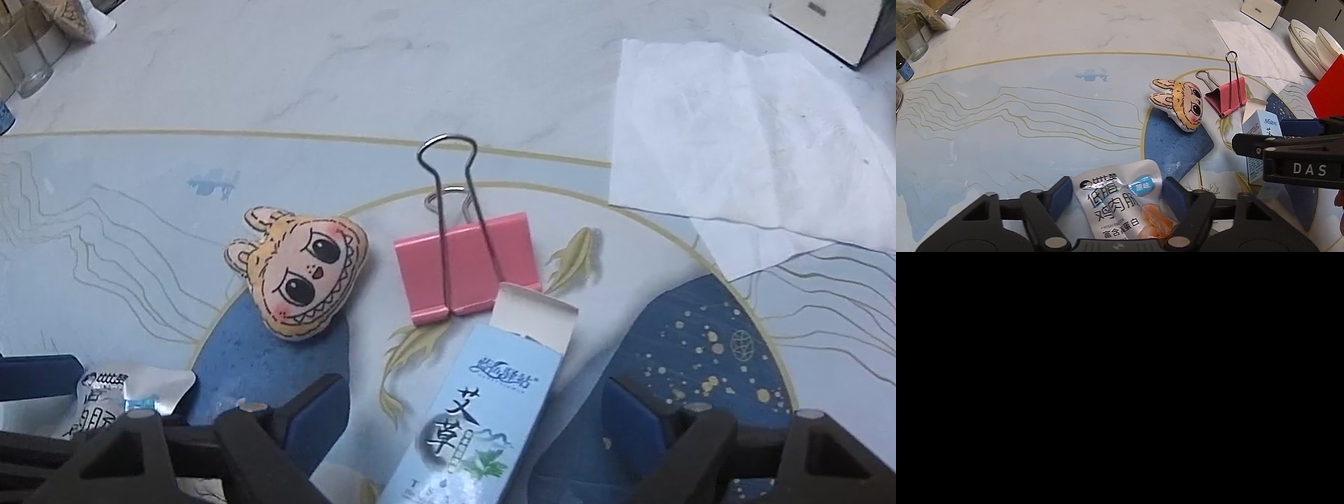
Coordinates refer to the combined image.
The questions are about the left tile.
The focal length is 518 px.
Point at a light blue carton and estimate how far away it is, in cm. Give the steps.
Pixel: (483, 427)
Opposite edges: (436, 396), (528, 441)
Size in pixels = √((528 − 436)² + (441 − 396)²) = 102 px
Real size ≈ 3.0 cm
Depth = focal length × real size / size in pixels = 518 × 3.0 / 102 = 15.2 cm
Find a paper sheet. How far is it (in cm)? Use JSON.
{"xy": [753, 135], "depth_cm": 24.3}
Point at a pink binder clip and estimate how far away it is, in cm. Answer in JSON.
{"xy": [465, 267], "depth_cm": 19.5}
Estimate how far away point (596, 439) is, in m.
0.171
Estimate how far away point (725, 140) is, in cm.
24.5
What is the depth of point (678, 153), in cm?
24.3
